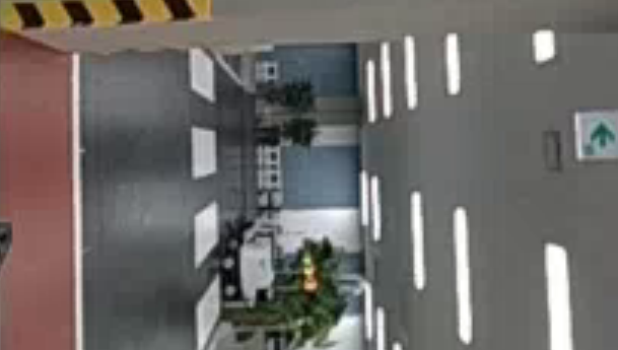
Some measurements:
Point (592, 342) has a depth from the camera of 4.00 metres.
Comparing point (156, 168) with point (315, 333), the nearer to the camera is point (156, 168).
The camera is separated from point (543, 68) by 4.41 metres.
